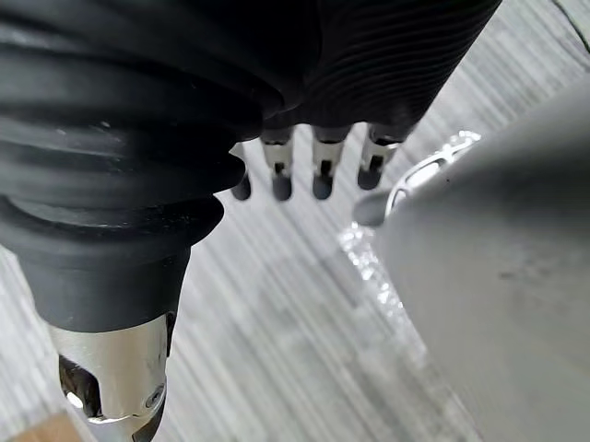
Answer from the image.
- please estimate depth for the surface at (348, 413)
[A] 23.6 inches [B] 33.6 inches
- A
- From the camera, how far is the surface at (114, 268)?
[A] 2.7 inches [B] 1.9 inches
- A
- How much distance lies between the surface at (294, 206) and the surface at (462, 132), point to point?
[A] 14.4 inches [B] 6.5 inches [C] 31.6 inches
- A
